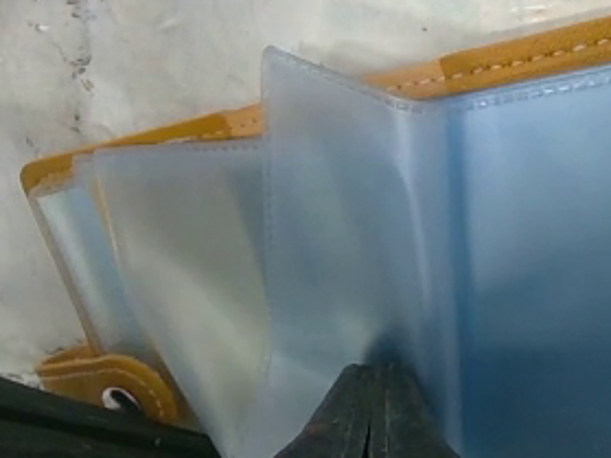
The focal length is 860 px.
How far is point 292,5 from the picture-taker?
0.456 ft

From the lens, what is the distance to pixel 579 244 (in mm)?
117

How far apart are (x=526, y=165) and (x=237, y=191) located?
0.179 feet

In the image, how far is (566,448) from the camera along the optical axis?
12.7 centimetres

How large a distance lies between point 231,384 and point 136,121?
5.3 centimetres

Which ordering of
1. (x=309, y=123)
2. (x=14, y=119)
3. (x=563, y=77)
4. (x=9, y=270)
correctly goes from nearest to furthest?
(x=563, y=77)
(x=309, y=123)
(x=14, y=119)
(x=9, y=270)

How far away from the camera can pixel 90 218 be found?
0.178m

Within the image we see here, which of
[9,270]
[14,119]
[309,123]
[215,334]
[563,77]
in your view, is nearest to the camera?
[563,77]

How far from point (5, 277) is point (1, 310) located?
11mm

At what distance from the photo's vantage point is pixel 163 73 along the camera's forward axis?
0.161m

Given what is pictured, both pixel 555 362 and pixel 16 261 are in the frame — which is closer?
pixel 555 362

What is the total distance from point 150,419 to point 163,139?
0.054 meters

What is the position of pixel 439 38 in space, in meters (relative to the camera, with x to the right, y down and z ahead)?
(0.020, -0.028, 0.126)

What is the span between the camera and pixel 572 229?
0.117 metres

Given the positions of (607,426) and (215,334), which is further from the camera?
(215,334)

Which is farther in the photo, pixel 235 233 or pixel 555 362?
pixel 235 233

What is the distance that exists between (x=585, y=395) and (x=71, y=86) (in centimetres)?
11.4

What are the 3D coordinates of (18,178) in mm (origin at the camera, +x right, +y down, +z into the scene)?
(-62, -11, 197)

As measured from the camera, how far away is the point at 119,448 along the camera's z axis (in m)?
0.155

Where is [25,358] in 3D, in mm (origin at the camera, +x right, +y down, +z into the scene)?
(-69, 32, 223)

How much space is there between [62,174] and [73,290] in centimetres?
2.5

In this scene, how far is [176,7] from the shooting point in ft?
0.503

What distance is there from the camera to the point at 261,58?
0.146m
